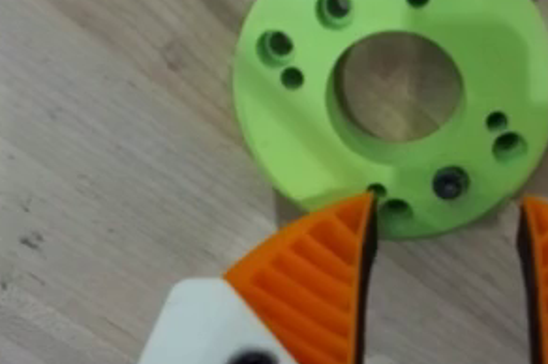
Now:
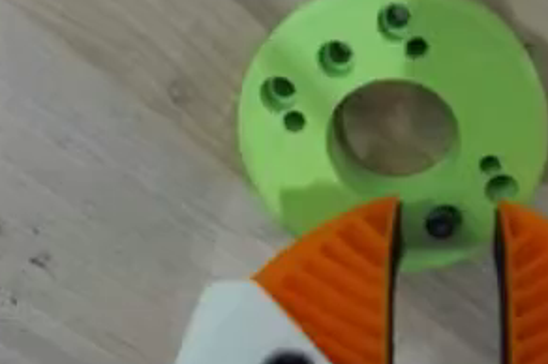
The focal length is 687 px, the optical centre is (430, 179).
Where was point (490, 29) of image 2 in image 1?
out of view
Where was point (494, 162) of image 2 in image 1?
[501, 119]
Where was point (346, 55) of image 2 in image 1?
[345, 5]
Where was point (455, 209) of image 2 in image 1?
[462, 170]
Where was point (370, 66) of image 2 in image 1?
[370, 17]
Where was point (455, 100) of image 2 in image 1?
[459, 54]
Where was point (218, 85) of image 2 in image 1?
[213, 47]
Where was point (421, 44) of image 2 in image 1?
out of view
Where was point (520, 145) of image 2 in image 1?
[528, 103]
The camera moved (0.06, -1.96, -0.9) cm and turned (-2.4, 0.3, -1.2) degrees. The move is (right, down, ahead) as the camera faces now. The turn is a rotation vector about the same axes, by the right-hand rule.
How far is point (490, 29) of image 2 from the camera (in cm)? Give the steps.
Match in image 1: out of view, so can't triangulate
Depth by eye ≈ 18.0 cm
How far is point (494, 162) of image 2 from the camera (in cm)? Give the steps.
Match in image 1: (501, 119)
Lens distortion: small
Corrected for the turn = (501, 119) rotated by (2.4, -0.3, 1.2) degrees = (499, 91)
Parallax in y = 91 − 162 = -71 px
Pixels from centre = 91 − 179 = -88 px
Depth = (focal length × move down − pixels from centre × move ahead) / parallax = (687 × (-1.96) − (-88) × (-0.9)) / (-71) = (-1346.52 − 79.2) / (-71) = -1425.72 / (-71) = 20.1 cm
